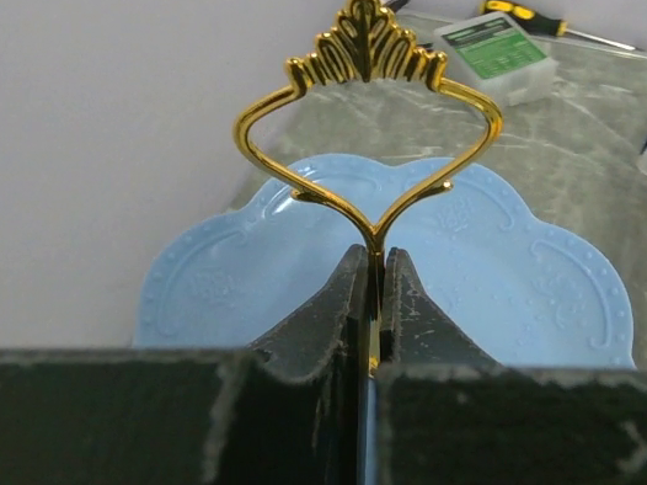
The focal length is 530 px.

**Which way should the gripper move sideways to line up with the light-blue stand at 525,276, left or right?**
right

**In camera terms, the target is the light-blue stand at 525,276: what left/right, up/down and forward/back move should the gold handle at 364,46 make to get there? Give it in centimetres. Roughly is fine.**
right 5; down 6; forward 7

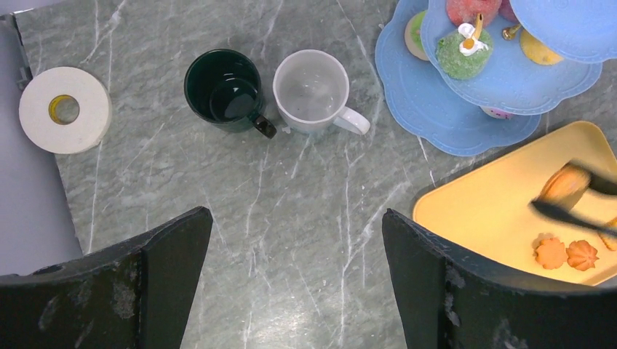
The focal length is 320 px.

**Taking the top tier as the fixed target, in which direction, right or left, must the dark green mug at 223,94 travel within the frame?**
right

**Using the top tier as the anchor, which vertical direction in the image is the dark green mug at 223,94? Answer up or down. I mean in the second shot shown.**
down

